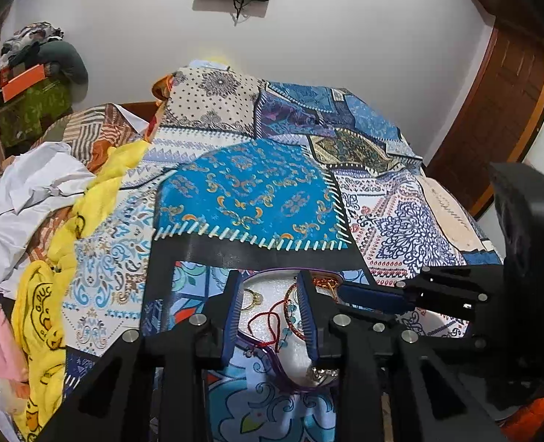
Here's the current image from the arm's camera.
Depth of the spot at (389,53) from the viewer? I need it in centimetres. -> 110.5 cm
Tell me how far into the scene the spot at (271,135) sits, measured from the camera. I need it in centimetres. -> 52.4 cm
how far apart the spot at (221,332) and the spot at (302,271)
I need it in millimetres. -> 57 mm
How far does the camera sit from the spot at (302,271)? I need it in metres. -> 0.118 m
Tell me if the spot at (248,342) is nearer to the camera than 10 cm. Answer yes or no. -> no
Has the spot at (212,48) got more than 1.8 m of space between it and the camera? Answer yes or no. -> no
